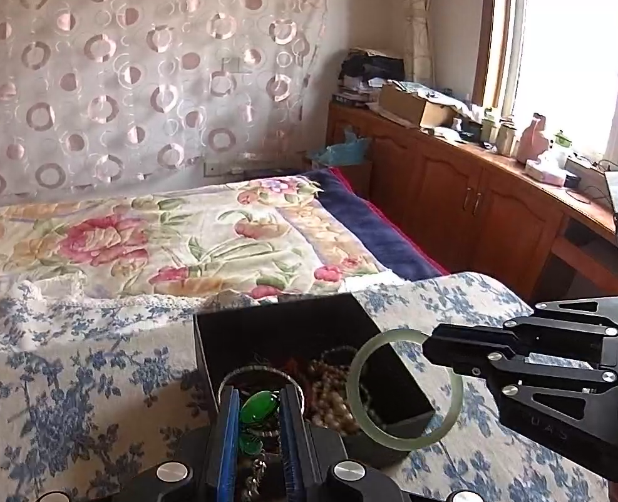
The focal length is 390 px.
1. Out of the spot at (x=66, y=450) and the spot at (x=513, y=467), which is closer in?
the spot at (x=66, y=450)
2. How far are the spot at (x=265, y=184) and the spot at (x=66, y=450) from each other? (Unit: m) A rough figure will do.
approx. 1.3 metres
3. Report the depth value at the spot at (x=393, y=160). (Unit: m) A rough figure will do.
approx. 1.9 metres
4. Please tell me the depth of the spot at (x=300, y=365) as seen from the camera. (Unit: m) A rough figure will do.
approx. 0.3 metres
